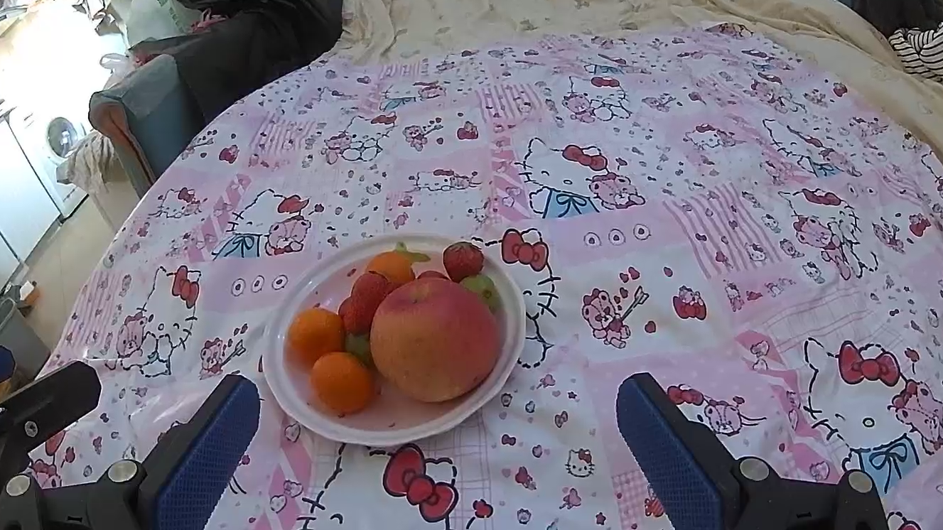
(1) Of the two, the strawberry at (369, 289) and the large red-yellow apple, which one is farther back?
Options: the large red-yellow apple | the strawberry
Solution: the strawberry
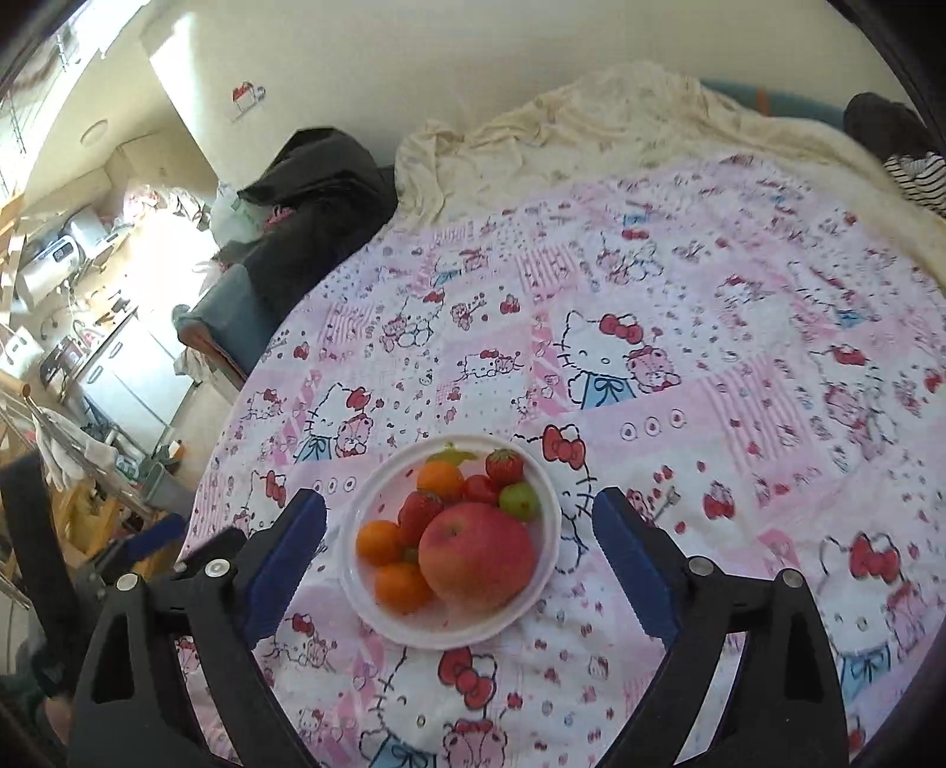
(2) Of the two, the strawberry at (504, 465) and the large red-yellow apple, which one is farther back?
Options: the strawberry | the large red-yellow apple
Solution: the strawberry
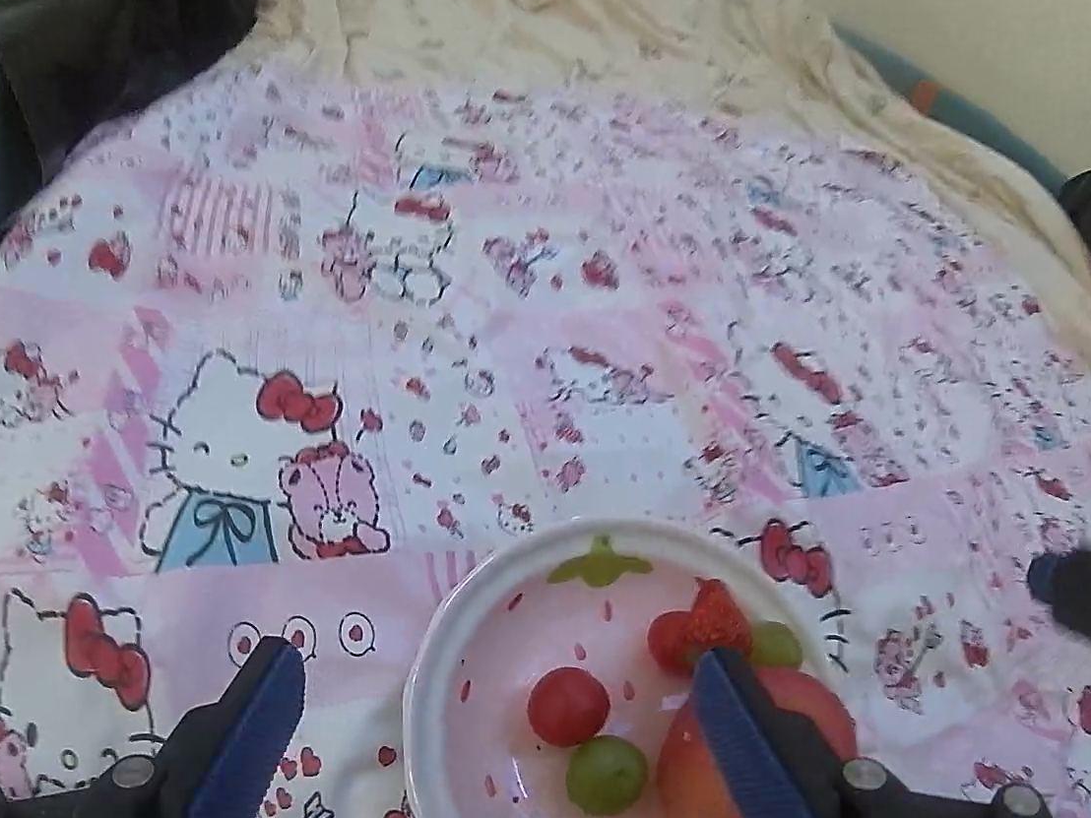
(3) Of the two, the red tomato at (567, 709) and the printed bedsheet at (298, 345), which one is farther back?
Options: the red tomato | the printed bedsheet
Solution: the printed bedsheet
